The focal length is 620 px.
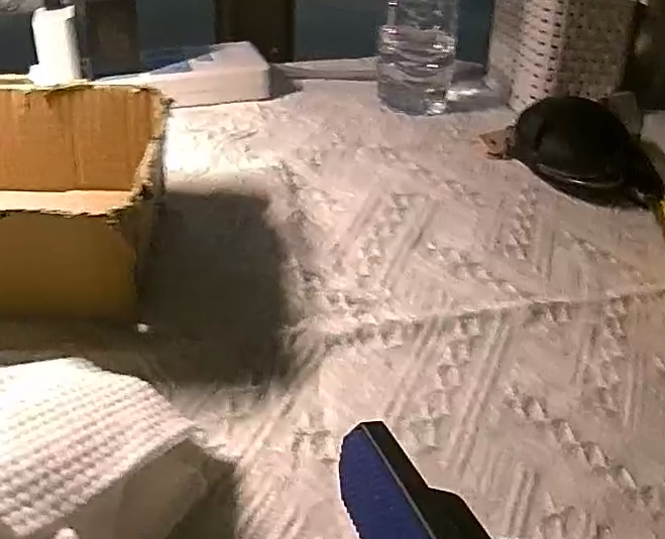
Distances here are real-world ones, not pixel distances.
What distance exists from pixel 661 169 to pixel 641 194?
40 mm

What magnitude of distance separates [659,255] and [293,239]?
0.236 m

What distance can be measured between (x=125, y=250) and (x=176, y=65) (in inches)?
10.69

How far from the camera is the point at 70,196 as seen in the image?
34.1 centimetres

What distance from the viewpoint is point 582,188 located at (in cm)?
41.2

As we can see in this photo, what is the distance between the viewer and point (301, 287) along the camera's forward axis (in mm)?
305

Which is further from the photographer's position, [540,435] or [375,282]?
[375,282]

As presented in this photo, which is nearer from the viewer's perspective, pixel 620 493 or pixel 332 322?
pixel 620 493

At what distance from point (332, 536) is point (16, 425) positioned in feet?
0.374

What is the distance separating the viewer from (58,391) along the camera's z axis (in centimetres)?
18.8

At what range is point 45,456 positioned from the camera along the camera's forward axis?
0.154m

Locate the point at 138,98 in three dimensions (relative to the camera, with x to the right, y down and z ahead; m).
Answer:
(-0.104, -0.095, 0.322)

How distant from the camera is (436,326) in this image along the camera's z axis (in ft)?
0.965

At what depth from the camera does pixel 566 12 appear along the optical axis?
1.416ft

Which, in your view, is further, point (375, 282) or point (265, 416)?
point (375, 282)

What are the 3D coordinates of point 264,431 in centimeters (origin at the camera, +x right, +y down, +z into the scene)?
(-2.5, 6.3, 23.6)

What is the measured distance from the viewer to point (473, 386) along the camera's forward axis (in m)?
0.267
